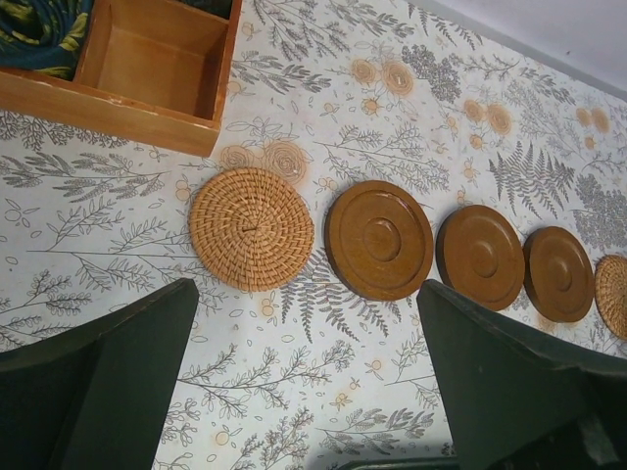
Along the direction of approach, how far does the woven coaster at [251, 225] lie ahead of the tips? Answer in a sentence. The remaining forward travel before the fingers are even with the woven coaster at [251, 225] is 4.6 in.
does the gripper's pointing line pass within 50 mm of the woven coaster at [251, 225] no
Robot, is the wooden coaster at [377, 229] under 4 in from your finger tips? no
